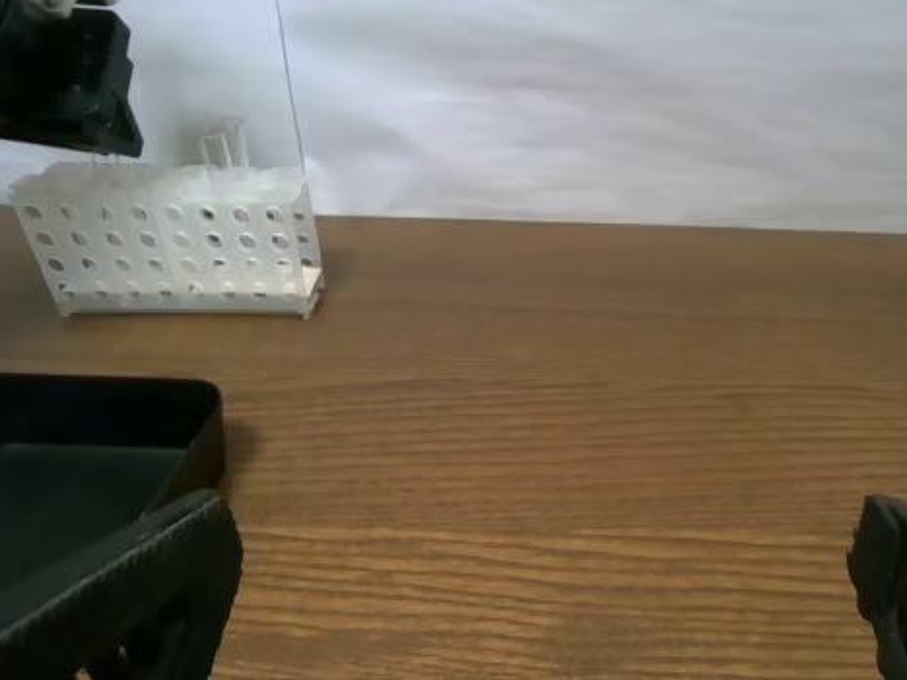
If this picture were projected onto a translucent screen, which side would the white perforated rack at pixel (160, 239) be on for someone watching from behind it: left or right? right
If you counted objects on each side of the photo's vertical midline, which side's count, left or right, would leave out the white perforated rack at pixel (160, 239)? right
